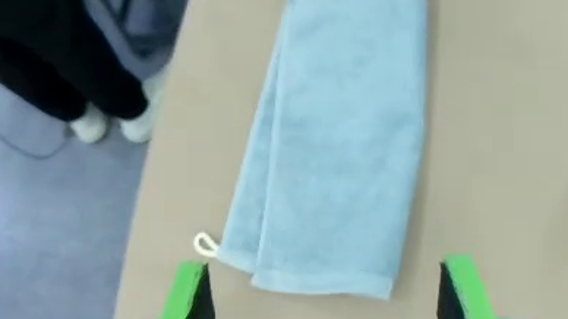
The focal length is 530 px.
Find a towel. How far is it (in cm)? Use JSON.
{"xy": [325, 186], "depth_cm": 53.1}
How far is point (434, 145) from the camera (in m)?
0.529
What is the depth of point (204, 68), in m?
0.611
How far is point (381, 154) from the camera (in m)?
0.533
